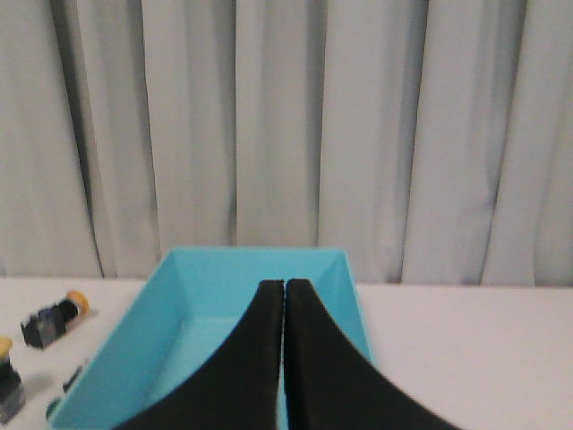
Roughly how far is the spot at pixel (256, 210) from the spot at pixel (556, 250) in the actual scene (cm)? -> They're about 46.2 cm apart.
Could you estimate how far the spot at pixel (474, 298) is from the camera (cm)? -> Maybe 67.5 cm.
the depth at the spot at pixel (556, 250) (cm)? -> Looks like 67.9 cm.
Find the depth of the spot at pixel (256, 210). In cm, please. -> Somewhere near 67.7 cm.
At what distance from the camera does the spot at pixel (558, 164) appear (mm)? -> Looks like 625 mm.
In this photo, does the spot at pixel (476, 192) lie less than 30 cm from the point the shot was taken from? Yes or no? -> No.
